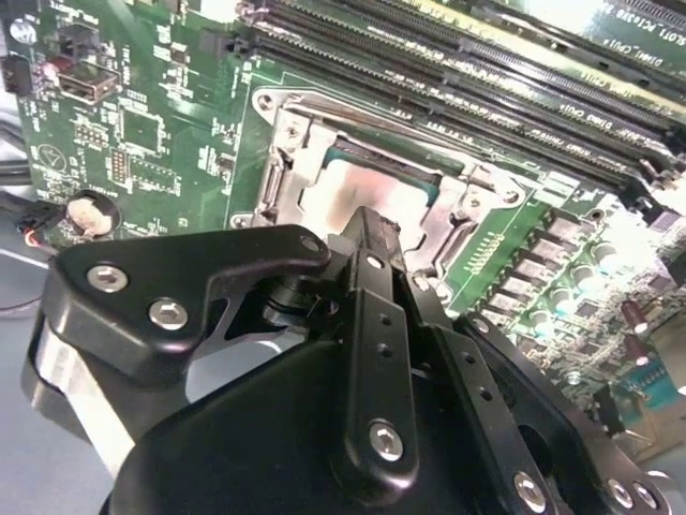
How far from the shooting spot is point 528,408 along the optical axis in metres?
0.10

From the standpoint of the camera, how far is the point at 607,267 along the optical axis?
0.16 metres

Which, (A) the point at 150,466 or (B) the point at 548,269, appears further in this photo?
(B) the point at 548,269

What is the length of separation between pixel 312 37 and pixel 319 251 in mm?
69

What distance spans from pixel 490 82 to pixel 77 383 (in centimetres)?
13.3

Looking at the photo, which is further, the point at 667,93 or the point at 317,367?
the point at 667,93

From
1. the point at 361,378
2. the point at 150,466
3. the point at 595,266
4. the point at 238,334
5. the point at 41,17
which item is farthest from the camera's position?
the point at 595,266

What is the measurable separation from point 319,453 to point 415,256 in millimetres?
118

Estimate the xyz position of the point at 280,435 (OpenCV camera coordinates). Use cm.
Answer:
(-1.0, 2.8, 6.6)

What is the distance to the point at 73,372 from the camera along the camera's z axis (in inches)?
2.80

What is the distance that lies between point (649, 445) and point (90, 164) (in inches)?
11.09

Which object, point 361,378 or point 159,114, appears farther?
point 159,114

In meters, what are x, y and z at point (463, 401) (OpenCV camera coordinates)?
(0.024, 0.028, 0.082)

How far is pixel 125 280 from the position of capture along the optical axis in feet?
0.24

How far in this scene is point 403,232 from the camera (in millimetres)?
168

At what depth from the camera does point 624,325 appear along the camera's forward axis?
18.7 cm

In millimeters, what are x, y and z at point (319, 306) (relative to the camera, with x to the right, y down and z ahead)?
(-6, 14, 117)

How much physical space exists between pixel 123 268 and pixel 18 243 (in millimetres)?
193

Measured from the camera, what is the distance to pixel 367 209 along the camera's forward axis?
16.0 cm

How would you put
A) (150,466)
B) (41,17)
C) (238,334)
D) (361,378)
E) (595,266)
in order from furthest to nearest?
1. (595,266)
2. (41,17)
3. (238,334)
4. (361,378)
5. (150,466)

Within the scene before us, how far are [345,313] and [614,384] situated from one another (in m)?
0.18

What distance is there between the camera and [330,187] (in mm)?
160

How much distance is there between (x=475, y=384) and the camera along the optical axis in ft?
0.28
